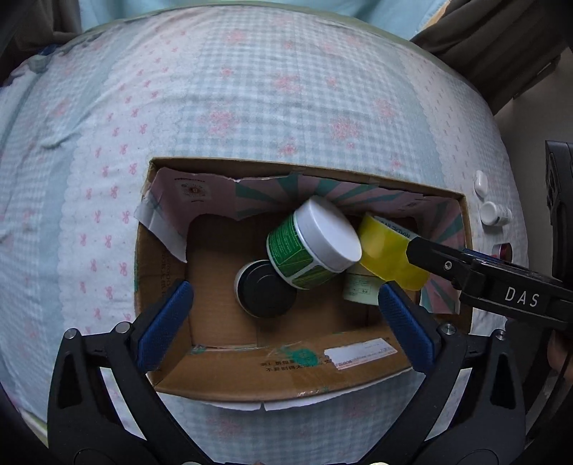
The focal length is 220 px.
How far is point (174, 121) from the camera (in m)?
0.241
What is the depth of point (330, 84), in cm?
30.1
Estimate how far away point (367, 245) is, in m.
0.196
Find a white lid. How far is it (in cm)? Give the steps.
Location: (329, 234)
Edges: (306, 201), (349, 266)
Apparent span = √((349 − 306)² + (266 − 201)²) = 78 px
Physical span ≈ 6.5 cm
Distance from the camera = focal length × physical span / apparent span = 220 × 6.5 / 78 = 18.3 cm
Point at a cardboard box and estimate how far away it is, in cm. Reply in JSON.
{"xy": [225, 354], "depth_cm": 18.1}
